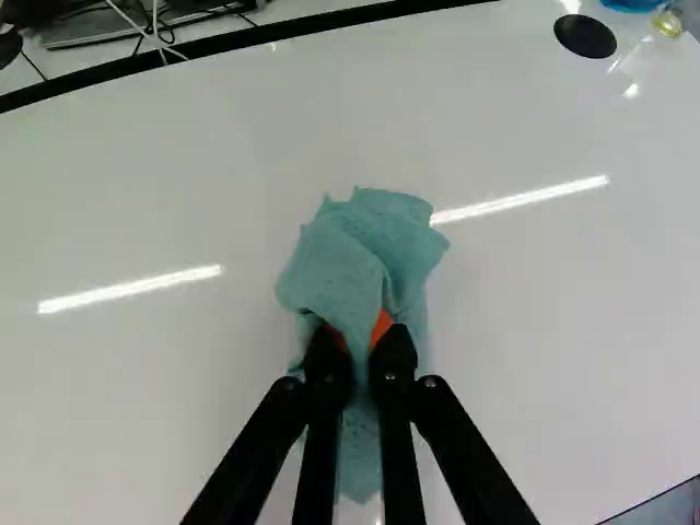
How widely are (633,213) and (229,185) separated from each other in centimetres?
44.2

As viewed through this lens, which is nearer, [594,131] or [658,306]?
[658,306]

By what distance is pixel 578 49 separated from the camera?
1.121 ft

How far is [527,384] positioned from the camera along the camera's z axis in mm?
231

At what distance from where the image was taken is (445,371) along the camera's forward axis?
0.234 metres

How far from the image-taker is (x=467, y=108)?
314 millimetres

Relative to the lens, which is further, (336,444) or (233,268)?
(233,268)

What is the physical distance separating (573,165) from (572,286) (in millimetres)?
144

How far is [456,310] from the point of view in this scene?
24.9 cm

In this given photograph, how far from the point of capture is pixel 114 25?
33.4 centimetres

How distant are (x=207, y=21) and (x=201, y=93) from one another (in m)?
0.128

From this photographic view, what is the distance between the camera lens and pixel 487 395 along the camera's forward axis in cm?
22.9

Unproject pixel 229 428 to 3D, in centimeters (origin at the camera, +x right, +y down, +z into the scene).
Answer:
(-11.1, 13.3, 22.0)

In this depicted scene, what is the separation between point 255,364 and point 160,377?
84 mm

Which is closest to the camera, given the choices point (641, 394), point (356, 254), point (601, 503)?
point (356, 254)

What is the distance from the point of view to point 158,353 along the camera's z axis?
23.5 cm

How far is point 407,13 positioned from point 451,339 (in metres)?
0.453

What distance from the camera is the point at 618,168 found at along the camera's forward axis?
292 millimetres

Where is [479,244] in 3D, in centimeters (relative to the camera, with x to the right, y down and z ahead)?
(12.3, -2.9, 26.7)

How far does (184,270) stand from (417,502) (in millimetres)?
272

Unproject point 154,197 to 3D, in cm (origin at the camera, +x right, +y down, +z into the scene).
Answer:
(-22.3, -8.2, 28.0)

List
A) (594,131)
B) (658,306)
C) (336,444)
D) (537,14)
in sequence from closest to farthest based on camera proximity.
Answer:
(336,444)
(658,306)
(594,131)
(537,14)

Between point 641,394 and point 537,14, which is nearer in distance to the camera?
point 641,394
